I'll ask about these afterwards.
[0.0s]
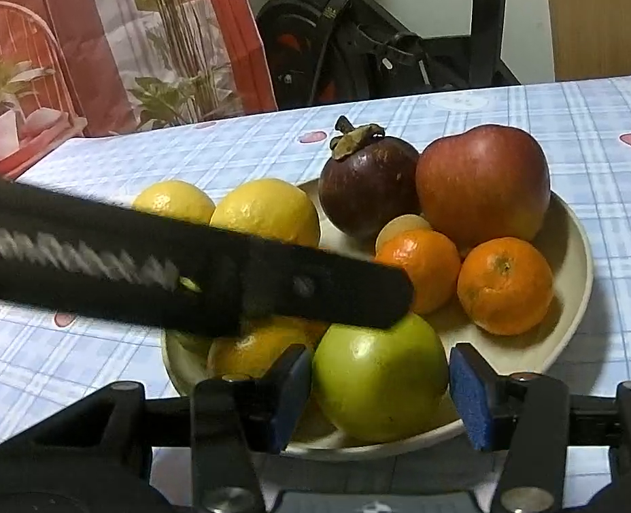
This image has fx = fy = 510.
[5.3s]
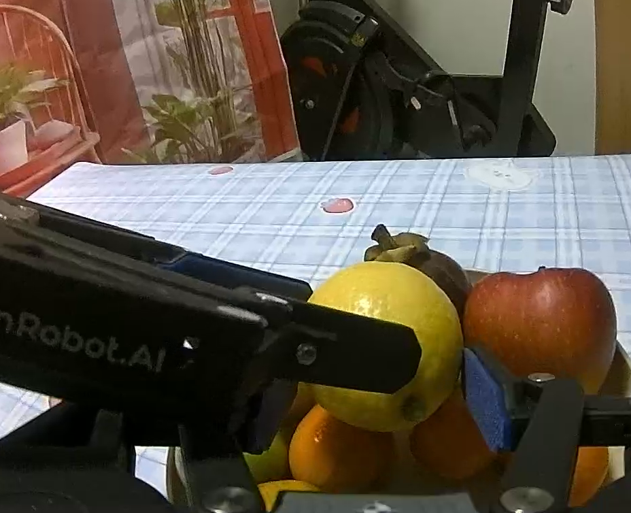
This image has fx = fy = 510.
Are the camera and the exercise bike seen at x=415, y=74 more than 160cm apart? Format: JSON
{"estimate": false}
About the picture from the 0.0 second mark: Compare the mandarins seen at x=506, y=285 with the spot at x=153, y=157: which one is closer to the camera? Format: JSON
{"estimate": "mandarins seen at x=506, y=285"}
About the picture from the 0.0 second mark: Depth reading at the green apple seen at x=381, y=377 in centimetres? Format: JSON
{"estimate_cm": 13.5}
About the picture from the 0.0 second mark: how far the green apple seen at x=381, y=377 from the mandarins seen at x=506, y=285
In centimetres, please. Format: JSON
{"estimate_cm": 7.4}
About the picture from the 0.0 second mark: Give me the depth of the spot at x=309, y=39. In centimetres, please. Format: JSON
{"estimate_cm": 123.7}
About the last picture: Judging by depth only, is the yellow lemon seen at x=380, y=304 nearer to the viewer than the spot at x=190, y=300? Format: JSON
{"estimate": false}
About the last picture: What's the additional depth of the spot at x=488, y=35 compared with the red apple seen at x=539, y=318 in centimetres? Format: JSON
{"estimate_cm": 100.1}
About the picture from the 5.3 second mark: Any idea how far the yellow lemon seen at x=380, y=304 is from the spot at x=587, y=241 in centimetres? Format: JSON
{"estimate_cm": 21.8}
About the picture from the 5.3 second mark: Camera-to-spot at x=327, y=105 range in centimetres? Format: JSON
{"estimate_cm": 130.4}
